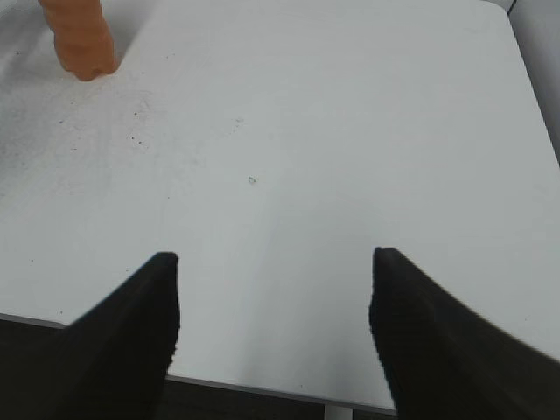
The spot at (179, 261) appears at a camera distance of 14 inches.
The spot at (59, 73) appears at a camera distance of 19 inches.
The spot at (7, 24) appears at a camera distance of 21 inches.
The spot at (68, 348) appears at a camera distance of 3 inches.
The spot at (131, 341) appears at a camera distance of 3 inches.
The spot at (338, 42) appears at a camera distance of 22 inches.
